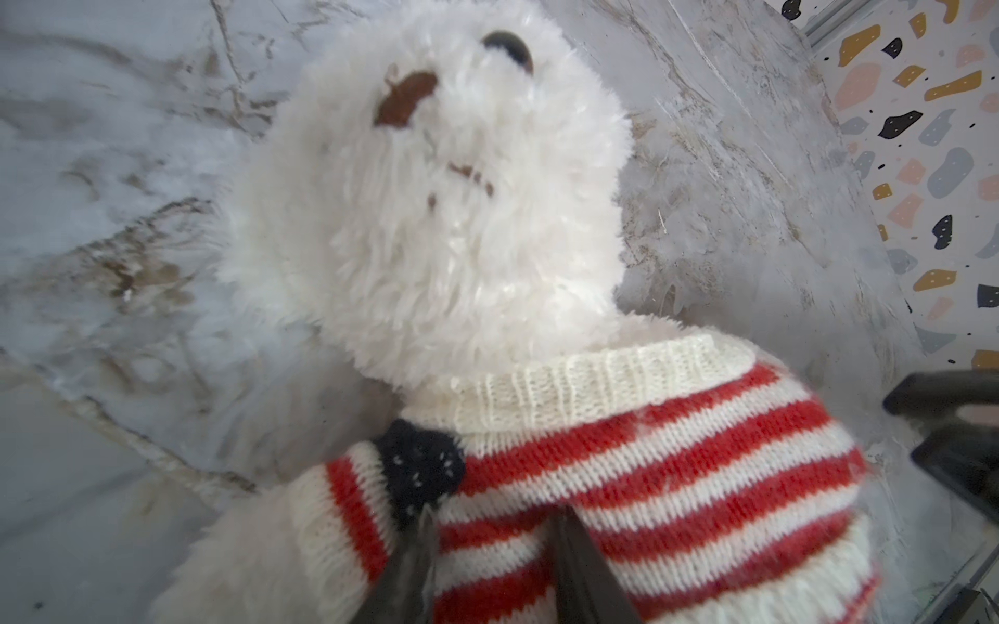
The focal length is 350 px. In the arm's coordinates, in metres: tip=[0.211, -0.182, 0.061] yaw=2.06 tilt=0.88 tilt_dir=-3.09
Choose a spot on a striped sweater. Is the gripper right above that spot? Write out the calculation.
Striped sweater: pixel (702, 462)
Going straight down, the gripper lands at: (490, 532)
Error right in the picture ≈ 0.042 m
Error up in the picture ≈ 0.016 m
Picture right, in the arm's axes = (cos(yaw), sin(yaw)) = (cos(2.06), sin(2.06)) = (-0.470, 0.883)
Picture up, in the arm's axes = (-sin(yaw), cos(yaw)) = (-0.883, -0.470)
Move = error right * picture right + error up * picture up = 0.042 * (-0.470, 0.883) + 0.016 * (-0.883, -0.470) = (-0.034, 0.030) m
Target = tip + move = (0.211, -0.182) + (-0.034, 0.030) = (0.177, -0.152) m
Distance to move = sqrt((-0.034)^2 + 0.030^2) = 0.045 m
Lined up (within 0.02 m)? 0.045 >= 0.02, so no
